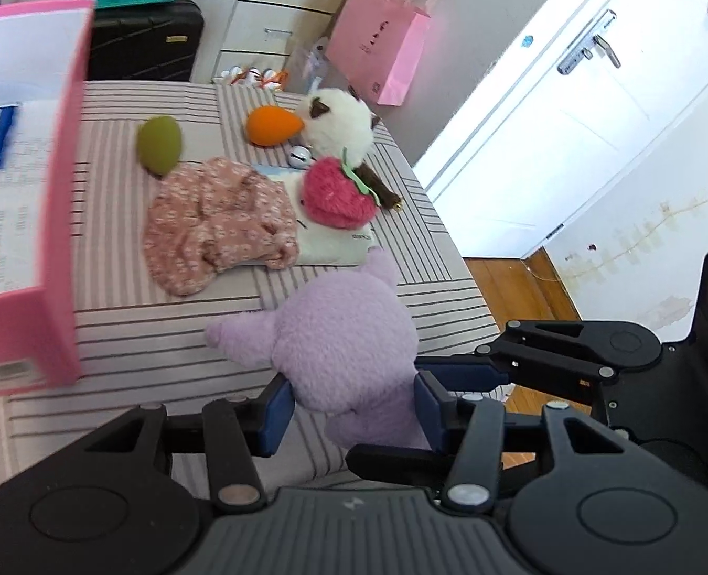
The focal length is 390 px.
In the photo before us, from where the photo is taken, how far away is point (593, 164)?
1.118 m

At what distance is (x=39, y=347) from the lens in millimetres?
123

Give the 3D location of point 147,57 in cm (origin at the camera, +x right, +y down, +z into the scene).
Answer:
(-46.5, -52.2, 68.3)

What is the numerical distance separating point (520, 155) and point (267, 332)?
1.025 m

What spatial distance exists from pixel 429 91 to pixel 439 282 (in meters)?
0.649

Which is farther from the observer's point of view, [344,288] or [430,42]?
[430,42]

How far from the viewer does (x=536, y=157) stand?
3.257ft

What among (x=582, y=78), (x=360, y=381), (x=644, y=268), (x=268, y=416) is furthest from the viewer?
(x=644, y=268)

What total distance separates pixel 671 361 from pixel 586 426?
0.109 m

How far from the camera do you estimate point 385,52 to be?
80.2 cm

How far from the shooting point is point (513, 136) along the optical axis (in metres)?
0.887

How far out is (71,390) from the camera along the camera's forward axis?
0.171 meters

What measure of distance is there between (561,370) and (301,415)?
0.502 feet

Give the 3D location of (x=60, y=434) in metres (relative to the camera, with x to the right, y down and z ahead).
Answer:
(-0.158, 0.079, 0.156)

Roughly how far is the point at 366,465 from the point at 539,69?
87.7 cm

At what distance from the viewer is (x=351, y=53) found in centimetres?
89.7

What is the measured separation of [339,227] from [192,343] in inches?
5.66

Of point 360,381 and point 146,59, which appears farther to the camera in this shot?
point 146,59

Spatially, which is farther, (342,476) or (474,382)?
(342,476)

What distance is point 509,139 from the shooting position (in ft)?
2.926

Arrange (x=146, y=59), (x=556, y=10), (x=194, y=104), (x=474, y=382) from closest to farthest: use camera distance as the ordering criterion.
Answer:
(x=474, y=382)
(x=194, y=104)
(x=556, y=10)
(x=146, y=59)

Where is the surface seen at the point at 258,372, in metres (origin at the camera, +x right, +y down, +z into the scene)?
(-0.059, 0.053, 0.234)

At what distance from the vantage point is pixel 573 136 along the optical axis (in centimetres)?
94.5
